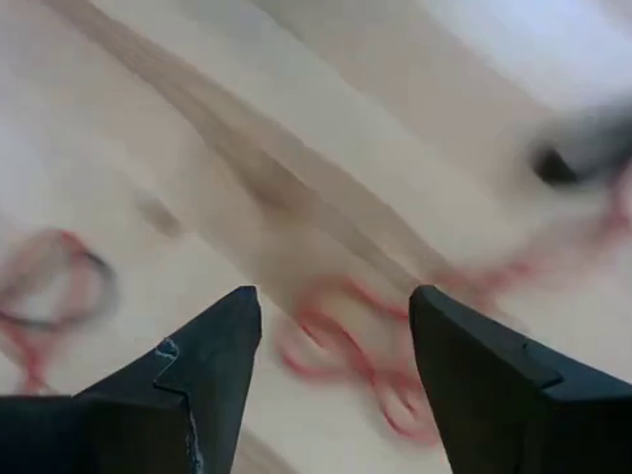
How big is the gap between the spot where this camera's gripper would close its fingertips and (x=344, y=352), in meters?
0.066

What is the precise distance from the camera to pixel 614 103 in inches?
6.88

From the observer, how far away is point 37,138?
0.571 feet

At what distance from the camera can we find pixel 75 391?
0.553 ft

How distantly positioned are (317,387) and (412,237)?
0.070 meters

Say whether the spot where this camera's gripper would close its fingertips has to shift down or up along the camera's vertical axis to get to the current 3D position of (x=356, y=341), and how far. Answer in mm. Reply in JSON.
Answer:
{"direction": "down", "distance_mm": 24}

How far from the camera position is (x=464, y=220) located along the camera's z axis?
0.172 metres

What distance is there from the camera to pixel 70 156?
17.4 centimetres

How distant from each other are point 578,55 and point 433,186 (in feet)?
0.263

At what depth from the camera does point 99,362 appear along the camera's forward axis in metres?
0.169

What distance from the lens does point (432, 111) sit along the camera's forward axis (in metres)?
0.175

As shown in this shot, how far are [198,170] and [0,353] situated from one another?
110 millimetres

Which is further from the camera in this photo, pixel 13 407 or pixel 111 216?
pixel 111 216

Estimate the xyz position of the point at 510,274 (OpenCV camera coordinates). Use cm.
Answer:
(7.6, 1.5, 17.1)

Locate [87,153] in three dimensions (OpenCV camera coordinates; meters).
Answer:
(-0.095, -0.035, 0.174)

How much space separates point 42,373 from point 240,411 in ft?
0.412

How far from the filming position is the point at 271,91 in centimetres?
17.5

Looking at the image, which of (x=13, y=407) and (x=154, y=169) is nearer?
(x=13, y=407)

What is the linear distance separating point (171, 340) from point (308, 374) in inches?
4.11

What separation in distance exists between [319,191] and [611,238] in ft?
0.383

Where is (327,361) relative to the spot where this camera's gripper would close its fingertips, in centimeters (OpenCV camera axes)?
(-0.2, 3.1, 6.0)

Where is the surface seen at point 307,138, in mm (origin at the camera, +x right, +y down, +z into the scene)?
(-4, -40, 174)

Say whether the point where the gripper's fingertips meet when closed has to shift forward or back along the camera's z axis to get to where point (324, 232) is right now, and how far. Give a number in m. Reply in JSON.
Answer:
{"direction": "forward", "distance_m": 0.062}

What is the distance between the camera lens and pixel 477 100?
175 millimetres
